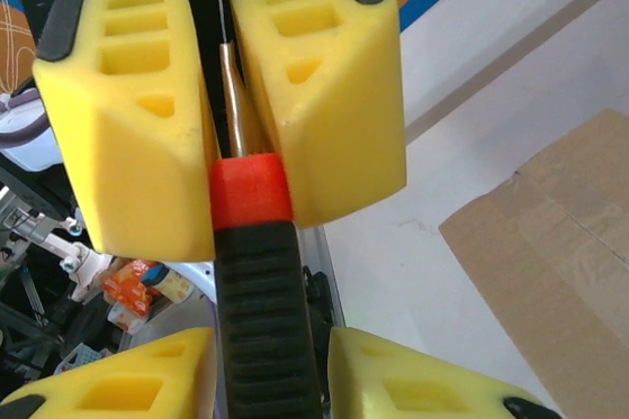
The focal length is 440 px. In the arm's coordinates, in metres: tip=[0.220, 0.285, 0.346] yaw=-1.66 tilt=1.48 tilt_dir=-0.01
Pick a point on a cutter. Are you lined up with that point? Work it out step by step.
Cutter: at (260, 303)
Going straight down, the gripper lands: below the image
Gap right in the image ≈ 0.018 m
Gap up in the image ≈ -0.013 m (measured in the arm's xy plane; from this camera angle, the point appears above the landing spot)
Image right, in the arm's axes = (cos(yaw), sin(yaw)) = (cos(-1.66), sin(-1.66)) = (-0.089, -0.996)
Image up, in the arm's axes = (-sin(yaw), cos(yaw)) = (0.996, -0.089)
Move = gap right × image right + gap up × image up = 0.018 × (-0.089, -0.996) + (-0.013) × (0.996, -0.089) = (-0.015, -0.017) m
Target = tip + move = (0.220, 0.285) + (-0.015, -0.017) = (0.205, 0.268) m
Length of the move = √((-0.015)² + (-0.017)²) = 0.023 m
Lined up (within 0.02 m)? 0.023 ≥ 0.02, so no
